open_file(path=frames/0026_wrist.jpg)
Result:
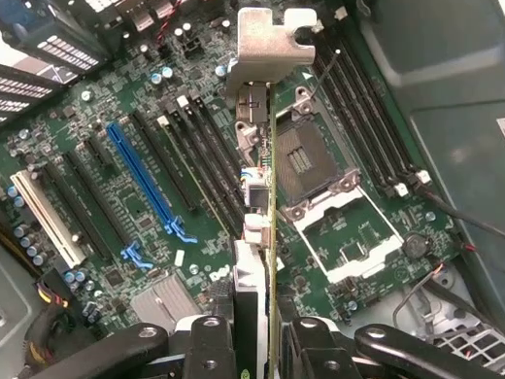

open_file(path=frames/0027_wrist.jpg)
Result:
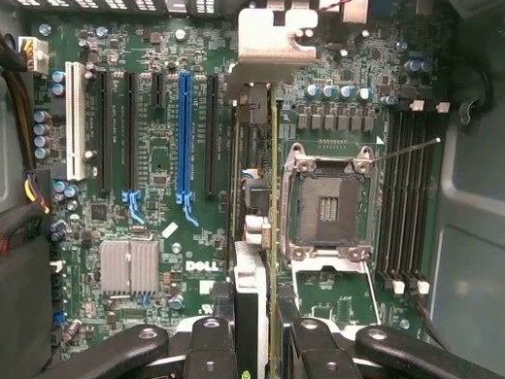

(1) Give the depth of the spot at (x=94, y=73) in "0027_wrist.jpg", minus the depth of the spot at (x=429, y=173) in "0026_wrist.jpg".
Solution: -5.4 cm
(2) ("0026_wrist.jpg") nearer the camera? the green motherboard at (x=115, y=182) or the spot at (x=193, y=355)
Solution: The spot at (x=193, y=355)
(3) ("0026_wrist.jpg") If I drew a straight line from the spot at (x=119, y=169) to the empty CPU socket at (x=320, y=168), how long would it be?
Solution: 16.2 cm
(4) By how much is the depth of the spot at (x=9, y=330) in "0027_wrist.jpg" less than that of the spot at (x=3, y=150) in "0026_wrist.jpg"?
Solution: 7.0 cm
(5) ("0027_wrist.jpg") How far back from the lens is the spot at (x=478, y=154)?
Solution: 28.4 cm
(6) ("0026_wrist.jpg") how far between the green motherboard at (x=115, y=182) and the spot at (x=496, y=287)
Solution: 33.4 cm
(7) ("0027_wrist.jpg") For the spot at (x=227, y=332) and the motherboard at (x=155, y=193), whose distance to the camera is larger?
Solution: The motherboard at (x=155, y=193)
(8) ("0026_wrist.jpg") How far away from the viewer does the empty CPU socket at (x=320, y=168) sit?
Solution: 31.6 cm
